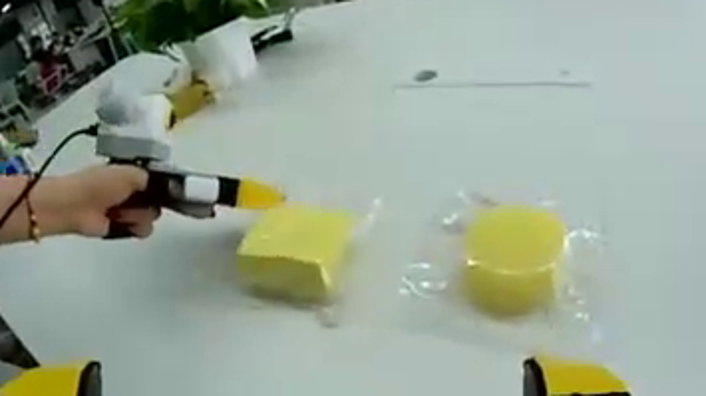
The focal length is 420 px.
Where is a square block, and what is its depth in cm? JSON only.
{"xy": [295, 251], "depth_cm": 33.2}
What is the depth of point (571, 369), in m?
0.080
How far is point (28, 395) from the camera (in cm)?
7.7
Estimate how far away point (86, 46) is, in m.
5.125
